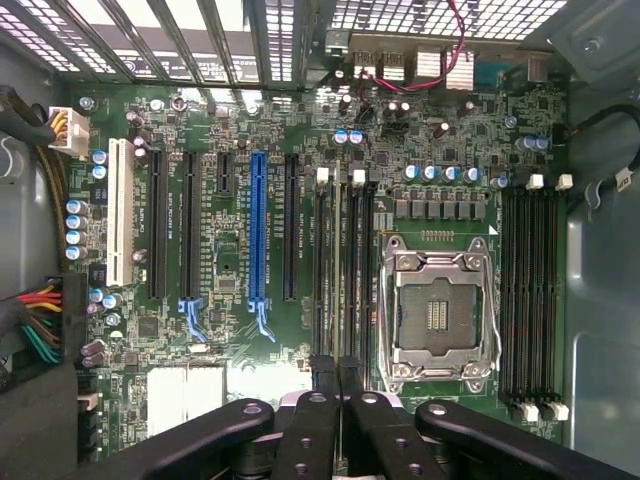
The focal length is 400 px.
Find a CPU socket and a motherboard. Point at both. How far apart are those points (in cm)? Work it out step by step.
CPU socket: at (436, 325), depth ≈ 25.5 cm
Motherboard: at (261, 232), depth ≈ 24.5 cm
Offset across the image ≈ 12.7 cm
Depth offset = 25.5 - 24.5 = 1.0 cm
Distance = √(offset across the image² + depth offset²) = √(12.7² + 1.0²) = 12.7 cm
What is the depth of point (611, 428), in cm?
23.0
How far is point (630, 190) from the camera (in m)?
0.22
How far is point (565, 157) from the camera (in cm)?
26.6
